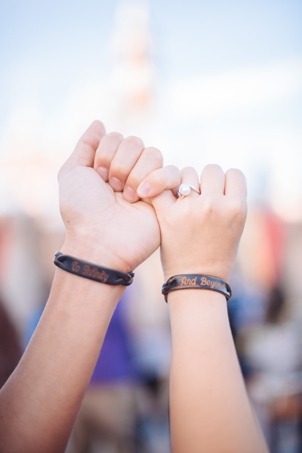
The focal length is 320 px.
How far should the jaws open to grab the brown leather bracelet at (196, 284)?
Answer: 1.3 cm
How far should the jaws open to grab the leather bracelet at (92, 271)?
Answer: 1.2 cm
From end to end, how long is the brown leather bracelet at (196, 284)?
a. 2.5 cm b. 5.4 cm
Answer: b
